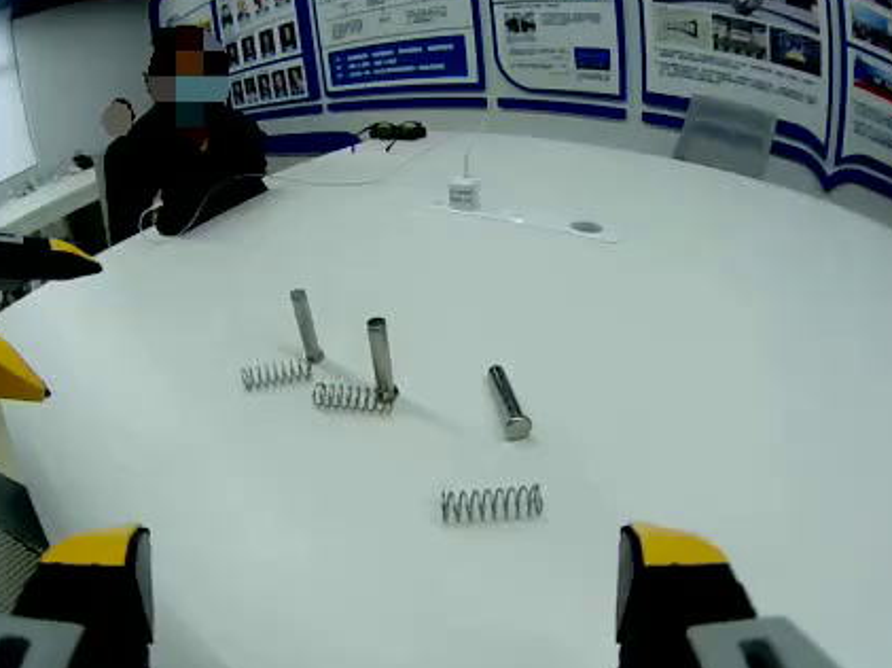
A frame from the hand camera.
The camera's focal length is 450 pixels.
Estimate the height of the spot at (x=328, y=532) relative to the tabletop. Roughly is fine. about 0.00 m
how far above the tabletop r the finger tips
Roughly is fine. about 0.08 m
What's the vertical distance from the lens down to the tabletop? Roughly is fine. about 0.20 m
